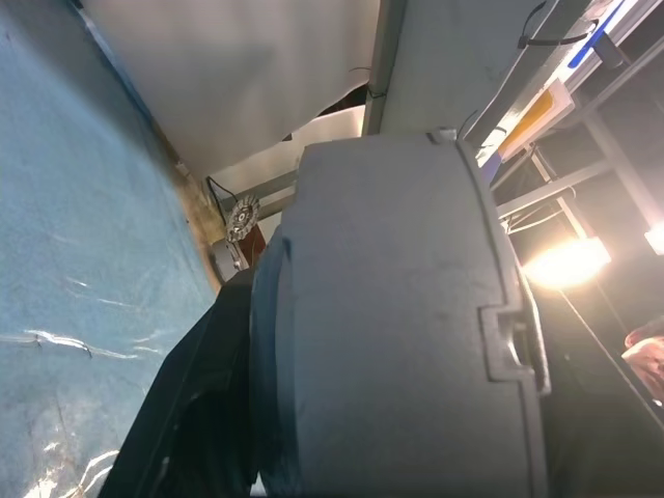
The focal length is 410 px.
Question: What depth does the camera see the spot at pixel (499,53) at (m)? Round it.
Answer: 0.34m

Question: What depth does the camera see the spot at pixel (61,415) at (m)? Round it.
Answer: 0.18m

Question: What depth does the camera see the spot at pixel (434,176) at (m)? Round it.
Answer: 0.07m

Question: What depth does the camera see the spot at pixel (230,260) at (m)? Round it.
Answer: 0.71m

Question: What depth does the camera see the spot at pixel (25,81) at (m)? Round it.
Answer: 0.30m

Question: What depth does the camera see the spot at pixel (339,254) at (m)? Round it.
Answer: 0.06m

